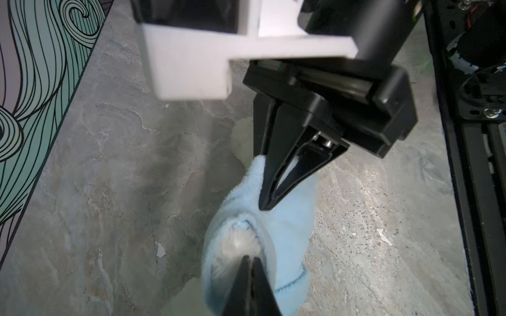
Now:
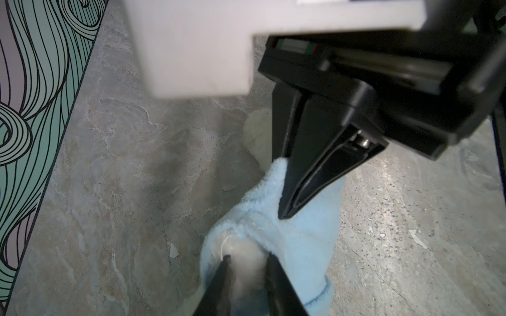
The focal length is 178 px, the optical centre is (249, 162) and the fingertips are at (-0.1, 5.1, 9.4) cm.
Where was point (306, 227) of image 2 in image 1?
[284, 218]
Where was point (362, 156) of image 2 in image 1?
[328, 155]
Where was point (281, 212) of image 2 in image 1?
[261, 203]
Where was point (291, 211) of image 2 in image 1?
[271, 203]
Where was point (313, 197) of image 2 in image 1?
[289, 191]
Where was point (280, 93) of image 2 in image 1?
[259, 101]
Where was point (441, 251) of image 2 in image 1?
[404, 248]
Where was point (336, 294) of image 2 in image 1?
[312, 288]
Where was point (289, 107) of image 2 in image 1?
[265, 112]
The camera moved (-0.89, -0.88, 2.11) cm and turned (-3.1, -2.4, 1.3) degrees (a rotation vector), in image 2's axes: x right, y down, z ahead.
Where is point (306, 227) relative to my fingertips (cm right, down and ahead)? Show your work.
Match in image 1: (284, 218)
Lens distortion: small
With the camera's turn undone = (284, 218) rotated by (3.1, 2.4, -1.3) degrees = (292, 207)
Disparity in y = 207 - 227 = -20 px
Pixels from centre = 207 - 162 = 45 px
Depth = (focal length * move down - pixels from centre * move ahead) / disparity = (178 * (-0.88) - 45 * 2.11) / (-20) = (-156.64 - 94.95) / (-20) = -251.59 / (-20) = 12.6 cm
Right of the camera ≈ 4.1 cm
Down from the camera ≈ 4.3 cm
From the fingertips = (right, down, depth) - fingertips = (4.1, 4.3, 12.6) - (-0.1, 5.1, 9.4) = (4.2, -0.8, 3.2) cm
Between the fingers? no
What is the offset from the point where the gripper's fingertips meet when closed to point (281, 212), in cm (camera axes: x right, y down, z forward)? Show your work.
Match in image 1: (261, 203)
Lens distortion: small
With the camera's turn undone = (261, 203) rotated by (3.1, 2.4, -1.3) degrees = (269, 193)
Disparity in y = 193 - 212 = -19 px
Pixels from centre = 193 - 162 = 31 px
Depth = (focal length * move down - pixels from centre * move ahead) / disparity = (178 * (-0.88) - 31 * 2.11) / (-19) = (-156.64 - 65.41) / (-19) = -222.05 / (-19) = 11.7 cm
Right of the camera ≈ 2.1 cm
Down from the camera ≈ 3.1 cm
From the fingertips = (right, down, depth) - fingertips = (2.1, 3.1, 11.7) - (-0.1, 5.1, 9.4) = (2.2, -2.0, 2.3) cm
Between the fingers? no
